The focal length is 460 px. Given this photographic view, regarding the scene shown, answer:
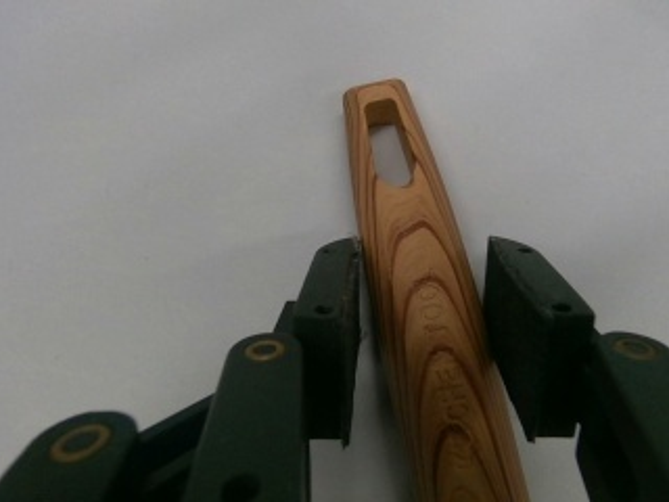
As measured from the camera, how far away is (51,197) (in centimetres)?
12.1

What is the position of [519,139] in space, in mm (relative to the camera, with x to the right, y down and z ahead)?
(48, -29, 112)

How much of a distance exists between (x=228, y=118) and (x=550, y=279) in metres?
0.09

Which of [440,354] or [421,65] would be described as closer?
[440,354]

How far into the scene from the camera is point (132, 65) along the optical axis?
12.5cm

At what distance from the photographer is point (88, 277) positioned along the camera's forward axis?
0.382 ft

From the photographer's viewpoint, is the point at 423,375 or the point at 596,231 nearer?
the point at 423,375

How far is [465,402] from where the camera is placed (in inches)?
3.00

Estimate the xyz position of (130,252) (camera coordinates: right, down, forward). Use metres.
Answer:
(-0.050, 0.000, 0.116)

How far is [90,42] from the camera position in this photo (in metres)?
0.13

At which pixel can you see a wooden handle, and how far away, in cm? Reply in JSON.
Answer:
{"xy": [425, 304], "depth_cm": 8.3}

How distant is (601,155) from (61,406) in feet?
0.48

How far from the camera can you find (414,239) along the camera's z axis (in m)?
0.09

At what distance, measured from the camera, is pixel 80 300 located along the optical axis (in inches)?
4.55

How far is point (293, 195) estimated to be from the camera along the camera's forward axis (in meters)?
0.12

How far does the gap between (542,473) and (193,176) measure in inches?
4.12

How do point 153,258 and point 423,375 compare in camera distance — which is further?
point 153,258

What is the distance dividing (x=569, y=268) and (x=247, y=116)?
0.09 meters
